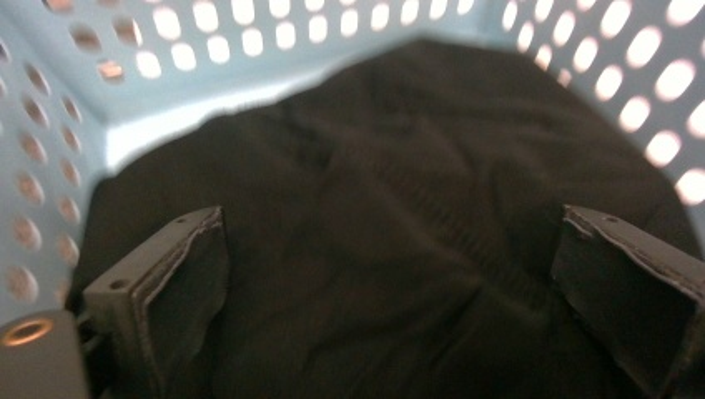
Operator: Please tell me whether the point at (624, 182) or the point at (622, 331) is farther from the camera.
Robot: point at (624, 182)
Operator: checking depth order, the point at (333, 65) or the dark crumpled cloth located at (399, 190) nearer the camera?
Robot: dark crumpled cloth located at (399, 190)
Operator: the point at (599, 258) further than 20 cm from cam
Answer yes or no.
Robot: No.
